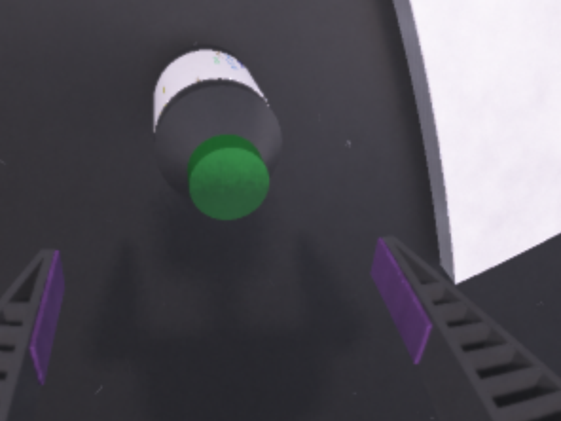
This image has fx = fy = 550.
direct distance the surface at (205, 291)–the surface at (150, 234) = 59 mm.
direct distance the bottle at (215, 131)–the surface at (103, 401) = 295 mm.
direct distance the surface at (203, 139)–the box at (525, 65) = 216 mm.
